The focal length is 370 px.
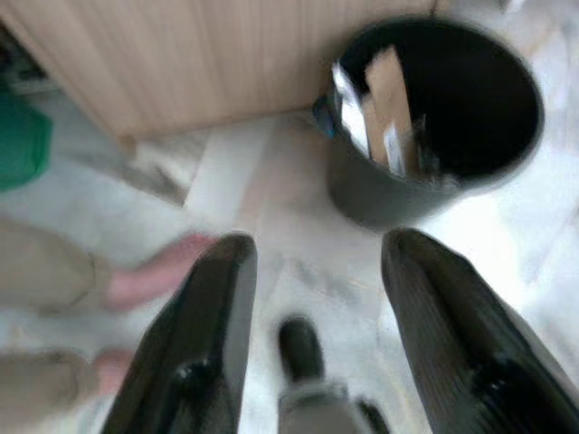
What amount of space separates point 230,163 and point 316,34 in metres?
0.319

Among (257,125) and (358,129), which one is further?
(257,125)

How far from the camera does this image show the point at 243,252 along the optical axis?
0.083 meters

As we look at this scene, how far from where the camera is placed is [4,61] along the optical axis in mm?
800

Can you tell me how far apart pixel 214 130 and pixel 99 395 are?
1.755 feet

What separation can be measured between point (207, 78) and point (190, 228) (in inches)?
11.28

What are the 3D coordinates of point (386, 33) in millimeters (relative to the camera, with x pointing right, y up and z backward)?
(140, 278, -562)

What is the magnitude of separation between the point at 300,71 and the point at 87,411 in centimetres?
67.1

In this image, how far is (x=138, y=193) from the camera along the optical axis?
29.66 inches

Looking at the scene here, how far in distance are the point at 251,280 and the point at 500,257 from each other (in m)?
0.755

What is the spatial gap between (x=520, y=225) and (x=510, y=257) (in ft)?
0.241

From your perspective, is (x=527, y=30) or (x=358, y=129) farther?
(x=527, y=30)

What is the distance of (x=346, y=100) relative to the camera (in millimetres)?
506

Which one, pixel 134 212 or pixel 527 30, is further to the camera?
pixel 527 30

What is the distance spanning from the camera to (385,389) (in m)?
0.628

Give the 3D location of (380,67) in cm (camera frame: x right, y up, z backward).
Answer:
(12.9, 22.3, -55.8)

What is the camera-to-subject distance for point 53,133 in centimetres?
82.3

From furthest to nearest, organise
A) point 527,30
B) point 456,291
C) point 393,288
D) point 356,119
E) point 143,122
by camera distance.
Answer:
point 527,30 → point 143,122 → point 356,119 → point 393,288 → point 456,291

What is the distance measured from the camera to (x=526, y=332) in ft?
0.201

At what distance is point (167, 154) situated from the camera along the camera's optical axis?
78.0cm

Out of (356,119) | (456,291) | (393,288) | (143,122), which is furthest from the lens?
(143,122)

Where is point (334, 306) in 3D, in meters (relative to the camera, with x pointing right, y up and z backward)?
(0.072, -0.167, -0.673)

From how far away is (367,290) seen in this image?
686 mm
